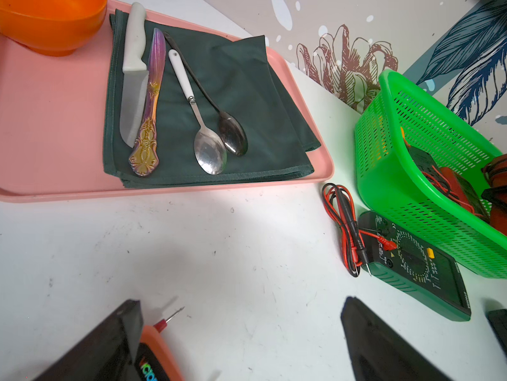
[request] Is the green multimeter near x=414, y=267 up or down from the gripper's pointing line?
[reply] down
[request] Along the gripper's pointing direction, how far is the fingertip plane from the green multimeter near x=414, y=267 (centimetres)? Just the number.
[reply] 13.5
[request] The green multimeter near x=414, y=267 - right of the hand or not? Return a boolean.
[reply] true
